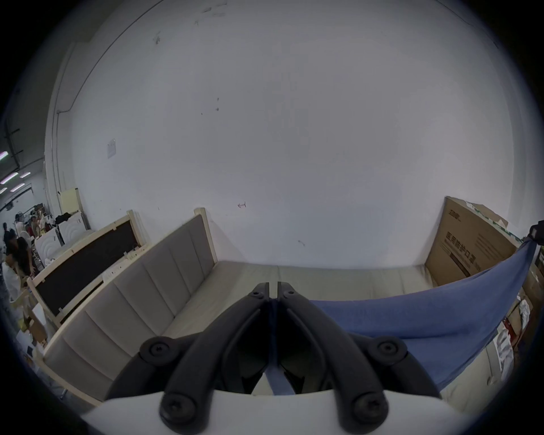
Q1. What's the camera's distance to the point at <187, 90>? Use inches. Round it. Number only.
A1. 26

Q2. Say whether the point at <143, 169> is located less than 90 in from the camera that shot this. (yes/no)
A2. Yes.

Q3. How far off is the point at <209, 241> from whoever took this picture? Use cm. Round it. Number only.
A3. 98

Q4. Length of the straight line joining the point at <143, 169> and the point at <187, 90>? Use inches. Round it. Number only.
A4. 26

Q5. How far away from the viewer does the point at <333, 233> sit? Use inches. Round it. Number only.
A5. 33

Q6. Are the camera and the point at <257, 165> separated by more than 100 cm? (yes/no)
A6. No.

